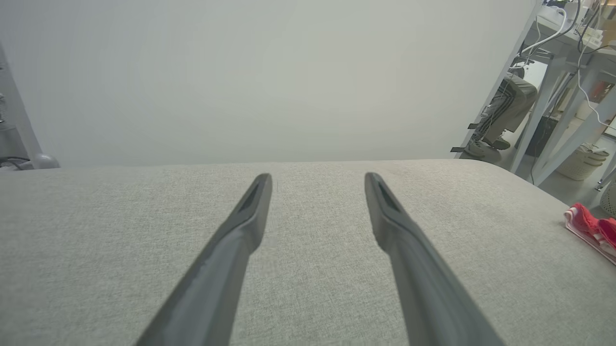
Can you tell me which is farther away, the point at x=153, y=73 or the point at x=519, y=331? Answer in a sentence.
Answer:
Checking the point at x=153, y=73 against the point at x=519, y=331, the farther from the camera turns out to be the point at x=153, y=73.
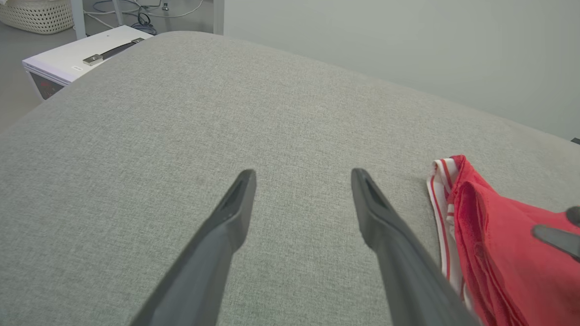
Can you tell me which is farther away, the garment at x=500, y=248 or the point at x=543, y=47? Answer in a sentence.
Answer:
Checking the garment at x=500, y=248 against the point at x=543, y=47, the farther from the camera turns out to be the point at x=543, y=47.
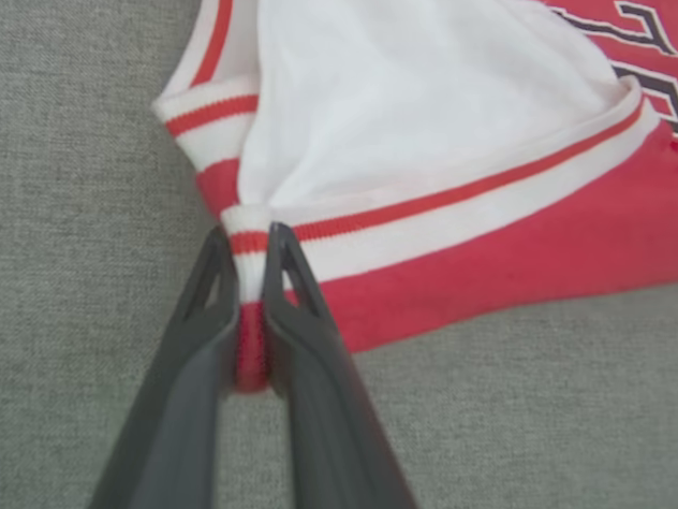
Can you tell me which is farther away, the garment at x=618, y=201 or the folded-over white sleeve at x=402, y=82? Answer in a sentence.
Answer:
Checking the garment at x=618, y=201 against the folded-over white sleeve at x=402, y=82, the farther from the camera turns out to be the garment.
